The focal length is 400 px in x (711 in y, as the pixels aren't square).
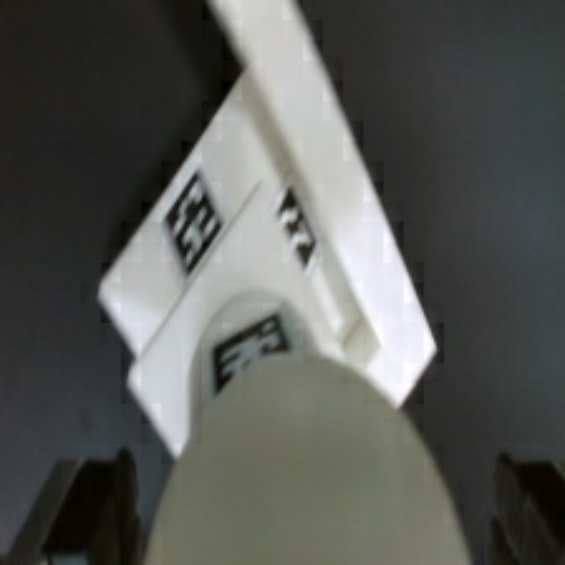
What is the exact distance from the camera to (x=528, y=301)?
0.22 metres

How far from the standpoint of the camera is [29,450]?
18.2 cm

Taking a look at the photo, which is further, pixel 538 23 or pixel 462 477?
pixel 462 477

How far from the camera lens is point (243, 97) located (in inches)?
6.57

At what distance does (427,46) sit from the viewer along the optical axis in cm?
19.2

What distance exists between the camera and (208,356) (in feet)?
0.36

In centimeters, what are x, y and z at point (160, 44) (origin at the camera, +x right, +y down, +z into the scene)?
(-5.4, -5.6, 17.0)

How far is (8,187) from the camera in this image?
0.17 m

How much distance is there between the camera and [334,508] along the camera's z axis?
0.07 metres

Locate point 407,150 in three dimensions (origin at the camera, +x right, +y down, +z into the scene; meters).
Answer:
(0.060, -0.036, 0.197)

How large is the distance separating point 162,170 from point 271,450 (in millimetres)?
126

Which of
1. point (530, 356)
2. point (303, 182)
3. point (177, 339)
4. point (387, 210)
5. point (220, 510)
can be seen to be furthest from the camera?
point (530, 356)

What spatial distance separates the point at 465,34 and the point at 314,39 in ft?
0.25

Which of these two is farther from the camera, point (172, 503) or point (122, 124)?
point (122, 124)

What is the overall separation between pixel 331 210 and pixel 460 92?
0.09m

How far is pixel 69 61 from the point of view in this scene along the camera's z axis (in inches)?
6.48

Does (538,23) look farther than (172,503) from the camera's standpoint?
Yes

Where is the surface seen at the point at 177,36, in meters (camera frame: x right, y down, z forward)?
(-0.046, -0.058, 0.171)

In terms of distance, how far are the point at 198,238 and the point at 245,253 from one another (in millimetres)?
44

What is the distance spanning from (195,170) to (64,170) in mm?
56

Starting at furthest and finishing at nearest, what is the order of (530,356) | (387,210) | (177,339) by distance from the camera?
(530,356) > (387,210) > (177,339)

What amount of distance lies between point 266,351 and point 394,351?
0.09 metres

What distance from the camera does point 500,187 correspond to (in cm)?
21.0
